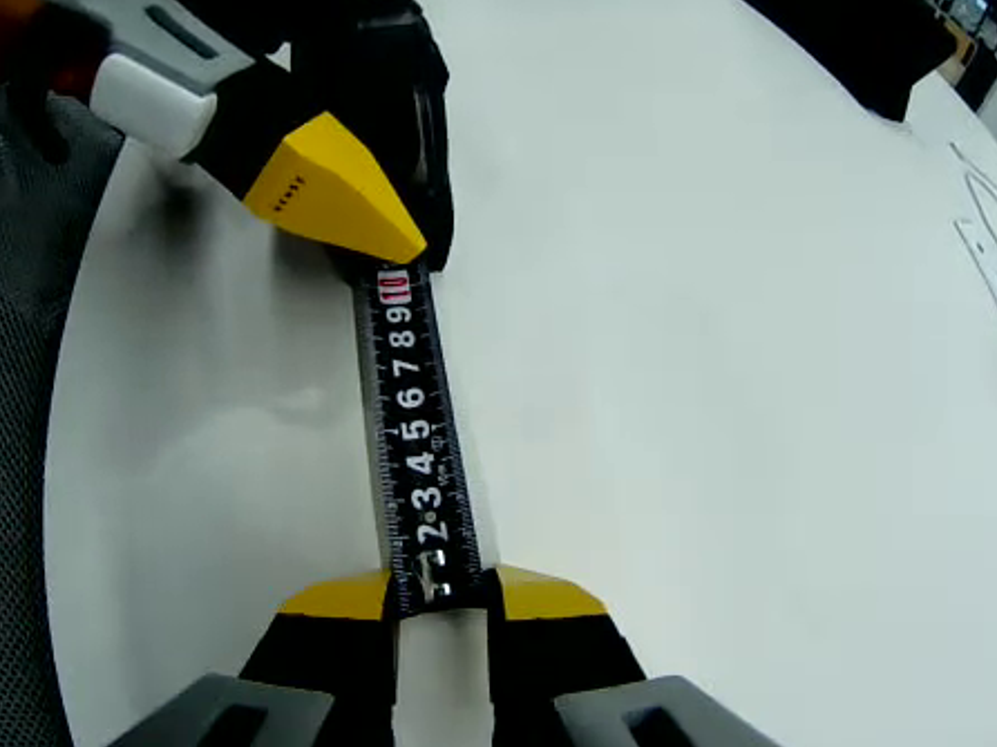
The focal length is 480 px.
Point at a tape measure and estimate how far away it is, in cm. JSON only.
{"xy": [428, 526], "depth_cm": 11.7}
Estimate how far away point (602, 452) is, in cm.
13.7
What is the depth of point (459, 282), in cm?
16.6
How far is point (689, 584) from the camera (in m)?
0.12
